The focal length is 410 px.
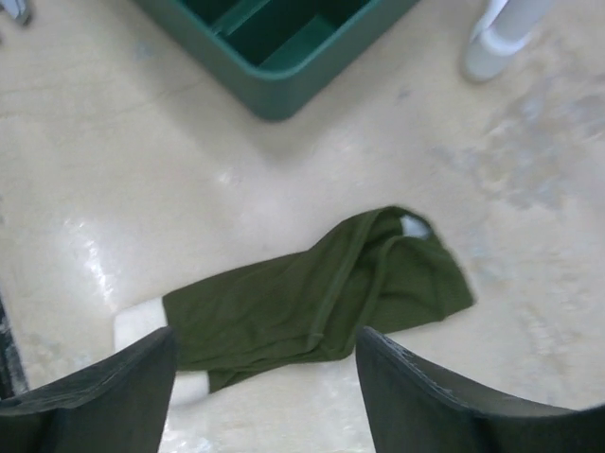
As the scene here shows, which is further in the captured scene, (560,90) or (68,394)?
(560,90)

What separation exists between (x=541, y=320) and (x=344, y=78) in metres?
0.251

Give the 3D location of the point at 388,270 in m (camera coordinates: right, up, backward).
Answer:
(0.061, -0.032, -0.301)

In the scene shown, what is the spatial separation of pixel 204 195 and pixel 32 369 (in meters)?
0.186

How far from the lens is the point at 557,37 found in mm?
383

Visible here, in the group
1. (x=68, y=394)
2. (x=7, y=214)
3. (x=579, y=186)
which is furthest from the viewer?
(x=579, y=186)

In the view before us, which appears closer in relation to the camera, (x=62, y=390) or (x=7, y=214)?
(x=62, y=390)

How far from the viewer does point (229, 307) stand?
286 millimetres

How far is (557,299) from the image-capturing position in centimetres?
32.9

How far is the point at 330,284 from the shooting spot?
0.301 meters

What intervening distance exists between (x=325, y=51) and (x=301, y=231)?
133 mm

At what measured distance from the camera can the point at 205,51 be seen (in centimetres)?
30.2

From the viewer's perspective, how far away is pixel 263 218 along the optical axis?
1.081 feet

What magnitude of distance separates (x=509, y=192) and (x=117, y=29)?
369mm

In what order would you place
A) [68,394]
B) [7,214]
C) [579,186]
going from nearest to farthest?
[68,394], [7,214], [579,186]

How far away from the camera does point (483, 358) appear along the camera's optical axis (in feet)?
1.036

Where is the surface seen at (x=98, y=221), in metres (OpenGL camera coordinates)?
(-0.165, 0.004, -0.321)

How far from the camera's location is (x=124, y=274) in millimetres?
313

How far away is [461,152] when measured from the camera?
353 millimetres

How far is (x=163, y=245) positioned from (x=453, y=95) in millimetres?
276

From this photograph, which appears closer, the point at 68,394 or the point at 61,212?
the point at 68,394

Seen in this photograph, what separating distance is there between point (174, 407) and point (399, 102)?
0.305 meters

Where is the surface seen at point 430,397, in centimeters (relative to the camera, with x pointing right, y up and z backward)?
(2.5, -3.4, -8.2)
